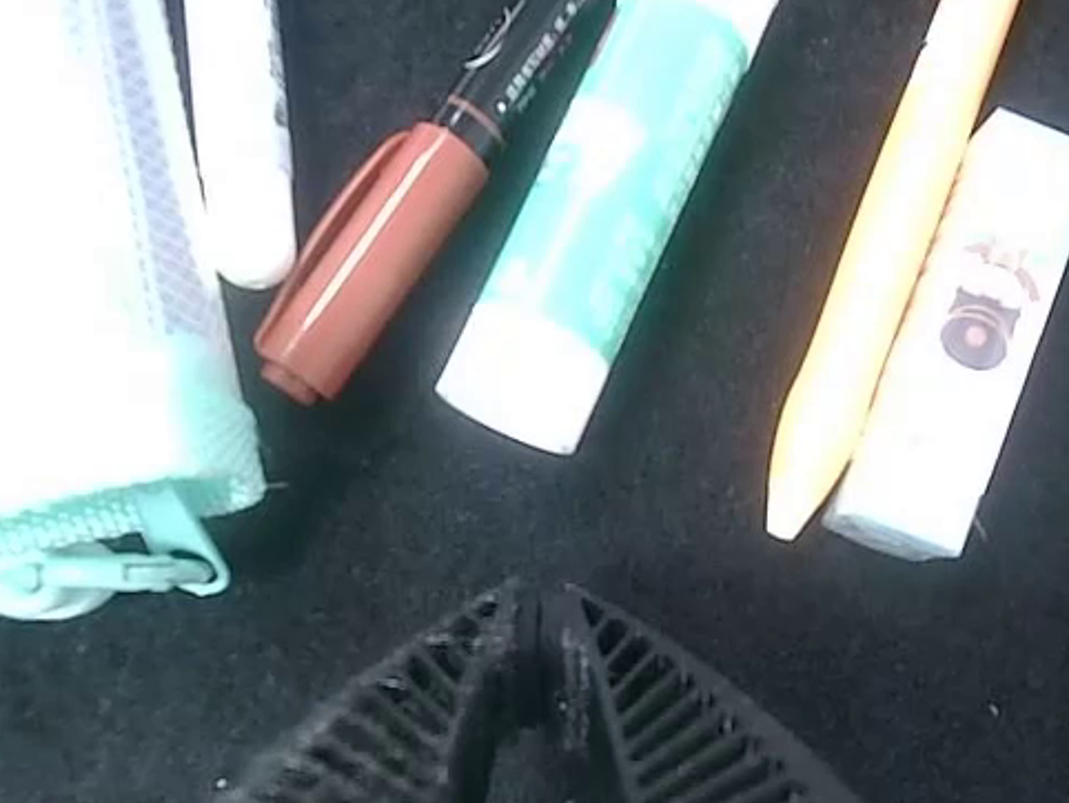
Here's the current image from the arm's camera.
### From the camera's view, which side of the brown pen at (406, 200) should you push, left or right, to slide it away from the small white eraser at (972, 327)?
right

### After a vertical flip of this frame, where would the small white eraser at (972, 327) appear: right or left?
right

